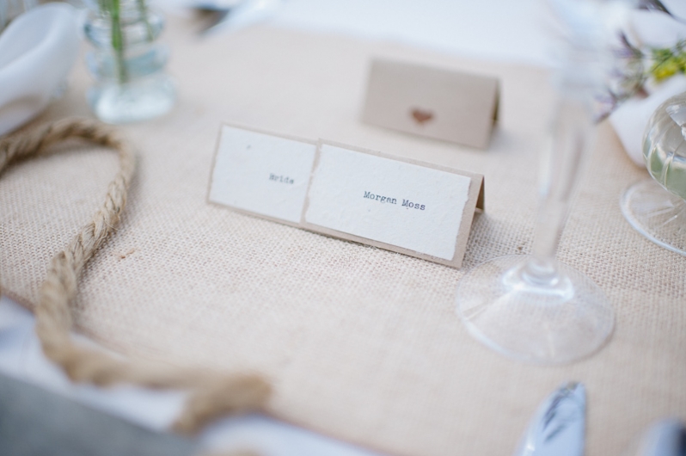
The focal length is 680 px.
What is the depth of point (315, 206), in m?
0.300
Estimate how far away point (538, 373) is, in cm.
24.3
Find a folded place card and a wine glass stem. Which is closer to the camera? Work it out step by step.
Folded place card: pixel (347, 193), depth ≈ 29.4 cm
Wine glass stem: pixel (557, 182), depth ≈ 23.3 cm
Comparison: 23.3 < 29.4
Answer: wine glass stem
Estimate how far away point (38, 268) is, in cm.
28.1
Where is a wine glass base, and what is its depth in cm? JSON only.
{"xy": [534, 311], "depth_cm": 26.2}
